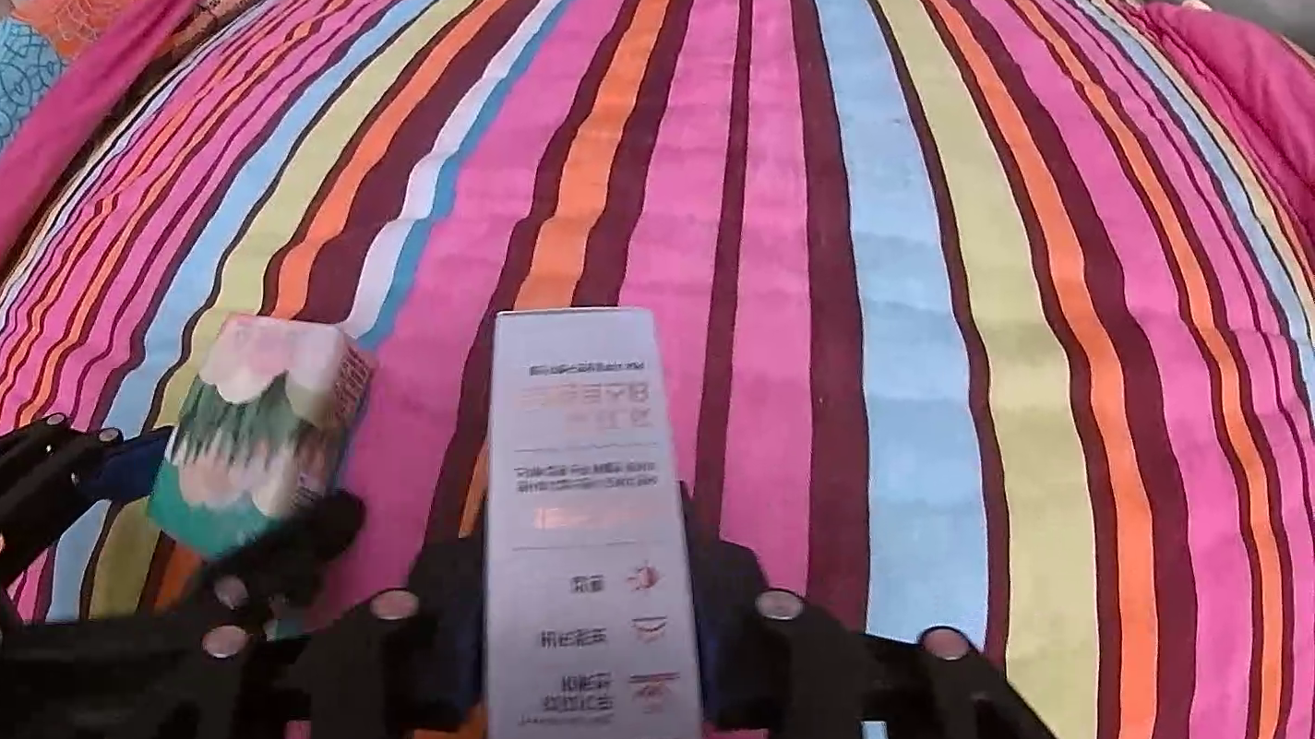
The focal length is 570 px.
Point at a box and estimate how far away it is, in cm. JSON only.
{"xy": [589, 608], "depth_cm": 8.2}
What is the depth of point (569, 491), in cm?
9.5
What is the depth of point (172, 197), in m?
0.25
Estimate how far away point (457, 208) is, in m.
0.19
